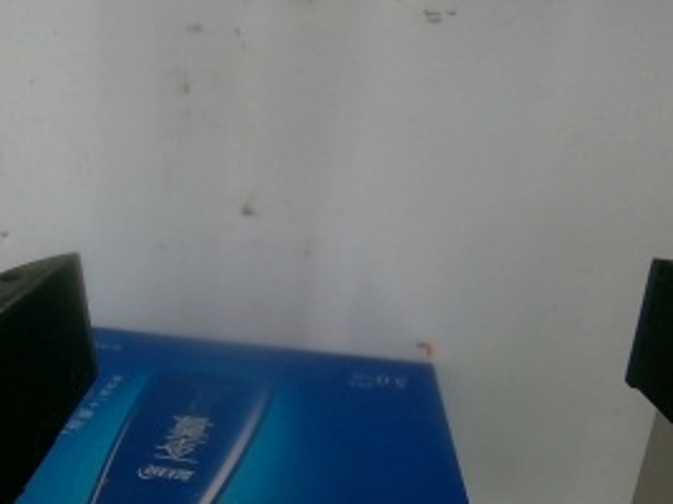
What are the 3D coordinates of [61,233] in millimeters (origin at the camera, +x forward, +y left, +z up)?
(320, 166, 11)

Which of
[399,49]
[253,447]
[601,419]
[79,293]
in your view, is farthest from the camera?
[601,419]

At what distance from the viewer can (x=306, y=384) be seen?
295 millimetres

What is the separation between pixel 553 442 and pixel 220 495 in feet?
0.751

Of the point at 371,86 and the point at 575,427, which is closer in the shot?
the point at 371,86

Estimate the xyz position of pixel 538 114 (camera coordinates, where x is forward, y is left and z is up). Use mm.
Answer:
(294, -106, 72)

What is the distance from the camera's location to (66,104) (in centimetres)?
29.9

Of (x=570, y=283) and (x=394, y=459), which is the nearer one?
(x=394, y=459)

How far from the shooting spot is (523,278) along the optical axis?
31.8cm

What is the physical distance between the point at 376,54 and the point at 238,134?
0.282 feet

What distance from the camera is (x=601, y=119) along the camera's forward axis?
0.294 m

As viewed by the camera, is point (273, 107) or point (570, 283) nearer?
point (273, 107)

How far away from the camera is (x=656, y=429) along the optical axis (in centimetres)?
34.4

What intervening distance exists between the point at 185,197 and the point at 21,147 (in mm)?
101

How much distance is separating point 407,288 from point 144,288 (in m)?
0.158

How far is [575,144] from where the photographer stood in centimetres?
29.8

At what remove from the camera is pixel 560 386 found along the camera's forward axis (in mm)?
337

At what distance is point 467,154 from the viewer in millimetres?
301

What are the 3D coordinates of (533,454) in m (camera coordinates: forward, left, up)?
(0.350, -0.123, -0.128)

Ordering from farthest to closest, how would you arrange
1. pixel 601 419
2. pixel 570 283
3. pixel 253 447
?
1. pixel 601 419
2. pixel 570 283
3. pixel 253 447

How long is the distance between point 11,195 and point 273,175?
160mm

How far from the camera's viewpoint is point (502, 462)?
35.1 centimetres

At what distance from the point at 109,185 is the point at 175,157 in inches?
1.72
